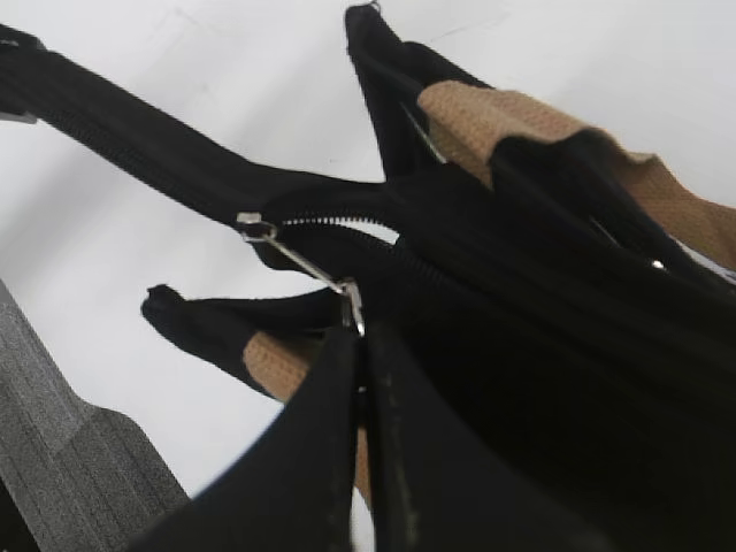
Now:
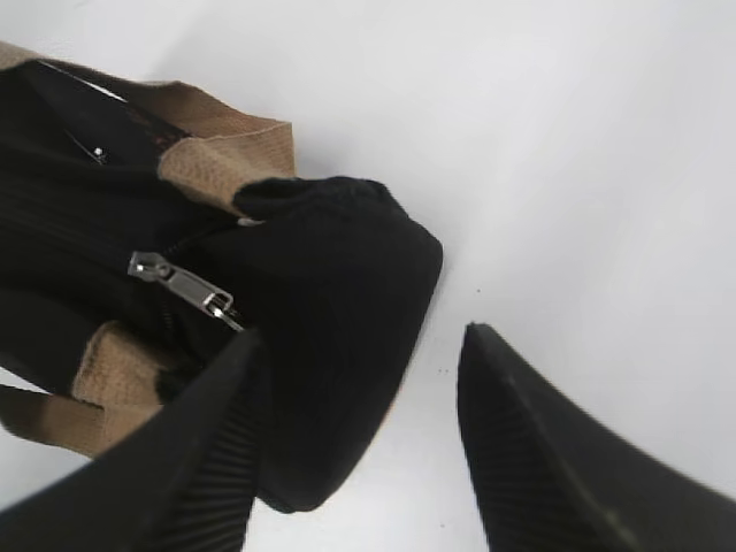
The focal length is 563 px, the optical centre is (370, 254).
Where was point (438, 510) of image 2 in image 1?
out of view
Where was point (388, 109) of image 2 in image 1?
out of view
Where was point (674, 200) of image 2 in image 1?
out of view
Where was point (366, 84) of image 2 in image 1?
out of view
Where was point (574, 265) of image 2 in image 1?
out of view
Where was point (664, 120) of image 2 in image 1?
out of view
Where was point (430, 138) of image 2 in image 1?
out of view
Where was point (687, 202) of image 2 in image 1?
out of view
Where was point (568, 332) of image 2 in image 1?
out of view
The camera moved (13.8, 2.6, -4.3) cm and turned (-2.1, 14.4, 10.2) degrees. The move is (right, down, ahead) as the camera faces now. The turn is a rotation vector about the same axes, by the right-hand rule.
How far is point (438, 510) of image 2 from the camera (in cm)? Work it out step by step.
In image 1: out of view, so can't triangulate
Depth ≈ 31.1 cm
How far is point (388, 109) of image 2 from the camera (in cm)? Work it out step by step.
In image 1: out of view, so can't triangulate
Depth ≈ 35.2 cm
